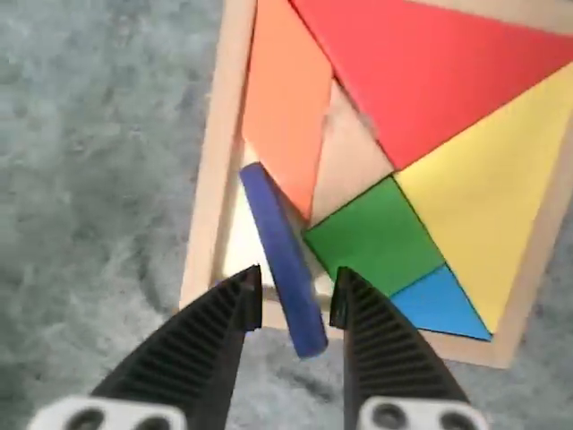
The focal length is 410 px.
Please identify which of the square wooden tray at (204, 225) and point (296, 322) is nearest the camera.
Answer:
point (296, 322)
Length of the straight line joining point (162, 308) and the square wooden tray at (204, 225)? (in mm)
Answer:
approx. 40 millimeters
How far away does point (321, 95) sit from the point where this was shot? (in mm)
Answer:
approx. 134 millimeters
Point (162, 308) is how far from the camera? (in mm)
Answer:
approx. 157 millimeters
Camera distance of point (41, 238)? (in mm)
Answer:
approx. 154 millimeters
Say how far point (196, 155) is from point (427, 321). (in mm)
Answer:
approx. 102 millimeters
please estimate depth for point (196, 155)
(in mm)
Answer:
approx. 145 millimeters
